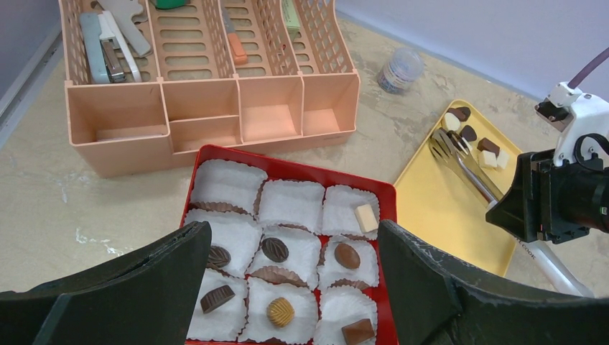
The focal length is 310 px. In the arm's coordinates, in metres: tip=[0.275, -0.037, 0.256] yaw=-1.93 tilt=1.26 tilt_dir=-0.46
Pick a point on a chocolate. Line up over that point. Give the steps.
Chocolate: pixel (218, 296)
Going straight down, the gripper lands at: (239, 275)
Gap right in the image ≈ -0.019 m
Gap up in the image ≈ -0.022 m
Image right, in the arm's axes = (cos(yaw), sin(yaw)) = (cos(-1.93), sin(-1.93)) = (-0.352, -0.936)
Image up, in the arm's axes = (-sin(yaw), cos(yaw)) = (0.936, -0.352)
Move = gap right * image right + gap up * image up = -0.019 * (-0.352, -0.936) + (-0.022) * (0.936, -0.352) = (-0.014, 0.026) m
Target = tip + move = (0.275, -0.037) + (-0.014, 0.026) = (0.261, -0.011) m
Length of the move = sqrt((-0.014)^2 + 0.026^2) = 0.030 m
Lined up before the move (within 0.02 m)? 0.030 >= 0.02, so no
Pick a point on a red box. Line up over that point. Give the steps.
Red box: pixel (282, 169)
Going straight down, the gripper lands at: (239, 275)
Gap right in the image ≈ 0.038 m
Gap up in the image ≈ 0.123 m
Image right, in the arm's axes = (cos(yaw), sin(yaw)) = (cos(-1.93), sin(-1.93)) = (-0.352, -0.936)
Image up, in the arm's axes = (-sin(yaw), cos(yaw)) = (0.936, -0.352)
Move = gap right * image right + gap up * image up = 0.038 * (-0.352, -0.936) + 0.123 * (0.936, -0.352) = (0.102, -0.079) m
Target = tip + move = (0.275, -0.037) + (0.102, -0.079) = (0.377, -0.116) m
Length of the move = sqrt(0.102^2 + (-0.079)^2) = 0.129 m
Lined up before the move (within 0.02 m)? 0.129 >= 0.02, so no
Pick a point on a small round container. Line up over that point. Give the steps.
Small round container: pixel (400, 72)
Going straight down, the gripper lands at: (239, 275)
Gap right in the image ≈ 0.222 m
Gap up in the image ≈ 0.318 m
Image right, in the arm's axes = (cos(yaw), sin(yaw)) = (cos(-1.93), sin(-1.93)) = (-0.352, -0.936)
Image up, in the arm's axes = (-sin(yaw), cos(yaw)) = (0.936, -0.352)
Move = gap right * image right + gap up * image up = 0.222 * (-0.352, -0.936) + 0.318 * (0.936, -0.352) = (0.220, -0.320) m
Target = tip + move = (0.275, -0.037) + (0.220, -0.320) = (0.495, -0.357) m
Length of the move = sqrt(0.220^2 + (-0.320)^2) = 0.388 m
Lined up before the move (within 0.02 m)? 0.388 >= 0.02, so no
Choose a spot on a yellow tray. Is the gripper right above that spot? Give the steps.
Yellow tray: pixel (440, 210)
Going straight down, the gripper lands at: (239, 275)
Gap right in the image ≈ 0.302 m
Gap up in the image ≈ 0.109 m
Image right, in the arm's axes = (cos(yaw), sin(yaw)) = (cos(-1.93), sin(-1.93)) = (-0.352, -0.936)
Image up, in the arm's axes = (-sin(yaw), cos(yaw)) = (0.936, -0.352)
Move = gap right * image right + gap up * image up = 0.302 * (-0.352, -0.936) + 0.109 * (0.936, -0.352) = (-0.004, -0.321) m
Target = tip + move = (0.275, -0.037) + (-0.004, -0.321) = (0.271, -0.358) m
Length of the move = sqrt((-0.004)^2 + (-0.321)^2) = 0.321 m
Lined up (within 0.02 m)? 0.321 >= 0.02, so no
